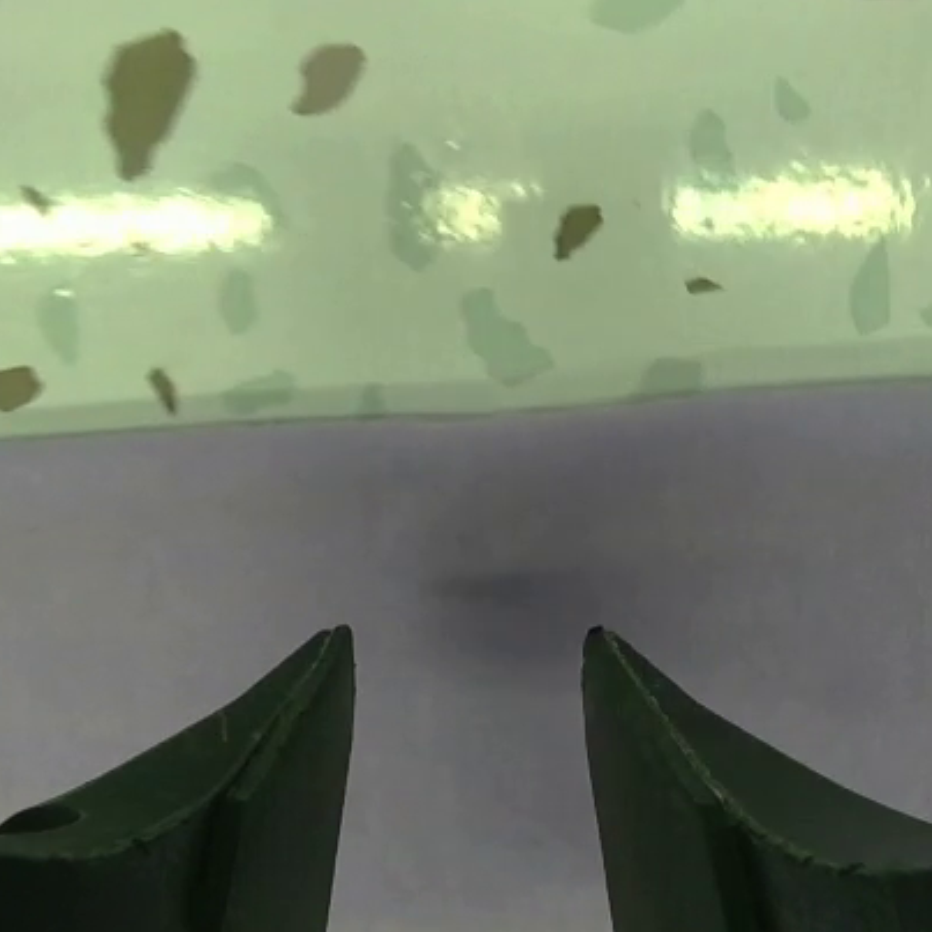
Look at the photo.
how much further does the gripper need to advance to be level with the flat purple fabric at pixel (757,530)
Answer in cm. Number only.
2.6
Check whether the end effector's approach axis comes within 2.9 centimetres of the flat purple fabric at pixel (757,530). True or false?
False.
